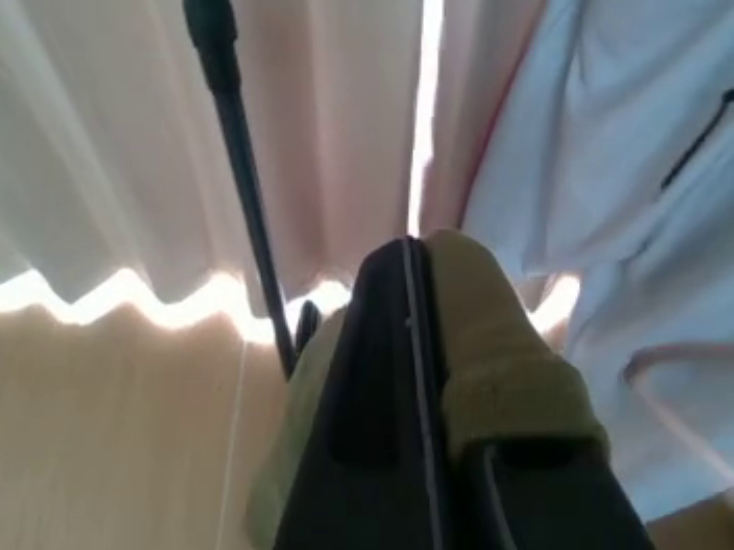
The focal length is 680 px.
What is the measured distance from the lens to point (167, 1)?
63.1cm

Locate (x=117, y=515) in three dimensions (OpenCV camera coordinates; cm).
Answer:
(-40.9, 39.6, 111.1)

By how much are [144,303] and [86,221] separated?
31.3 centimetres

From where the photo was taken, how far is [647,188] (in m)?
0.446

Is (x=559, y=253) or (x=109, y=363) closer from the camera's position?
(x=559, y=253)

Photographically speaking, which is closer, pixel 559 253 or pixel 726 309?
pixel 726 309

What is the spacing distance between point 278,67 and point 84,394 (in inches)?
30.95

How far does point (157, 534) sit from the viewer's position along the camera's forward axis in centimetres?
109.8

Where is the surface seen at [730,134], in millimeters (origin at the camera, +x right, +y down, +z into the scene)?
(194, -75, 363)

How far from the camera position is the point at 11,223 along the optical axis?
1.001 meters

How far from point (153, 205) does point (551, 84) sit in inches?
25.08

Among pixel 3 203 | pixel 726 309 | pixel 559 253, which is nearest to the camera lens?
pixel 726 309

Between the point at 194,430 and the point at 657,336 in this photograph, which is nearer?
the point at 657,336

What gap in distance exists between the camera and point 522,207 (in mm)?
614

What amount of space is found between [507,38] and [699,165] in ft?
1.014

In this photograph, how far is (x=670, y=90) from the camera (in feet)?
1.297

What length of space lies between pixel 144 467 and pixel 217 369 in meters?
0.205

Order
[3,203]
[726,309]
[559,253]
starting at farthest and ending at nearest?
[3,203], [559,253], [726,309]

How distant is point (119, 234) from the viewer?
1018 millimetres

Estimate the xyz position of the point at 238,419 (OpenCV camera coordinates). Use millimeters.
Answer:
(-222, 252, 1181)

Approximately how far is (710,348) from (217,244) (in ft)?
2.770

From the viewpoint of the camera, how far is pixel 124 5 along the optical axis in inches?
24.64

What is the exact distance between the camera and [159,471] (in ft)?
3.754
